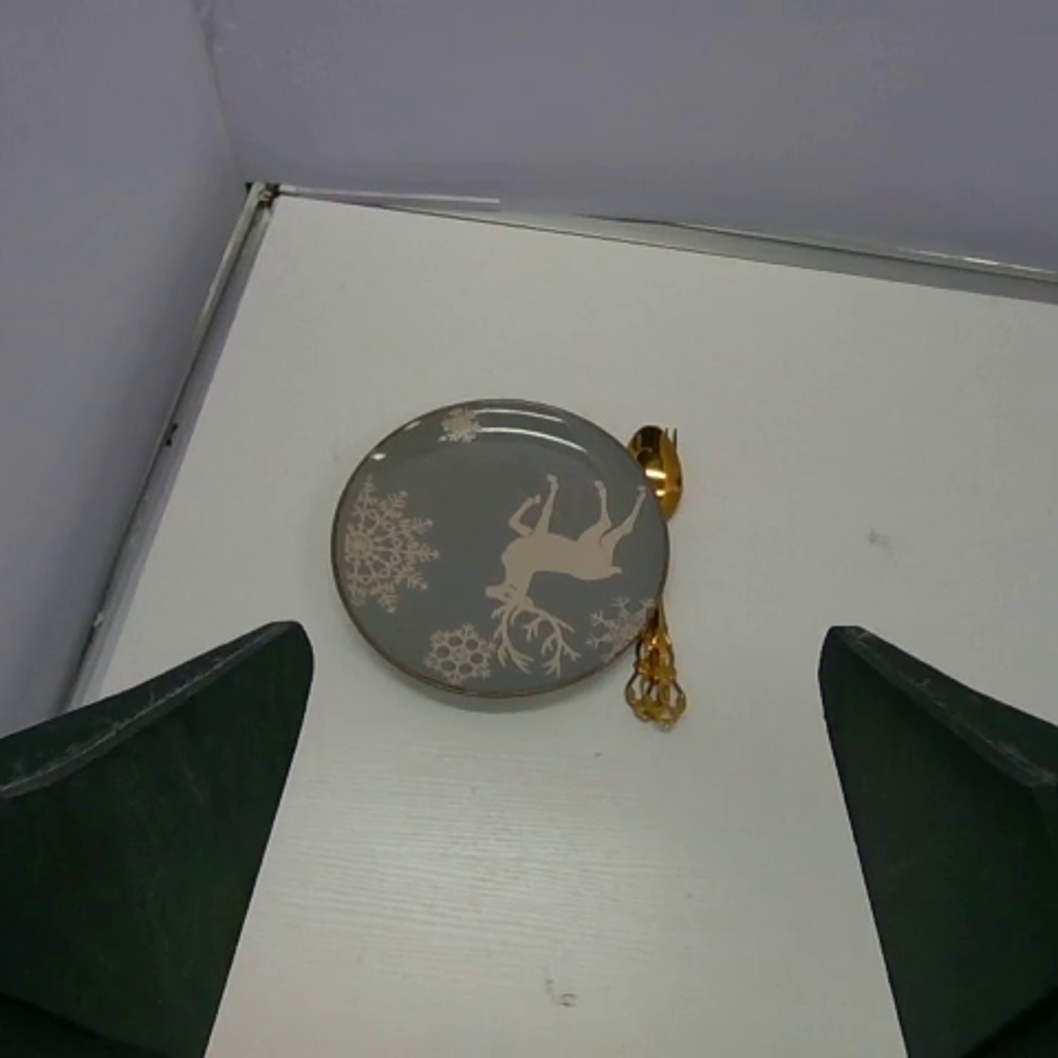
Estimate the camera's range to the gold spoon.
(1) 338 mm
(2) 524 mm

2

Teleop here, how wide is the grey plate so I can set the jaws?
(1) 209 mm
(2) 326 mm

1

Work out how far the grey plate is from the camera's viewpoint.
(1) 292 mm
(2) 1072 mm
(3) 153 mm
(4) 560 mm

4

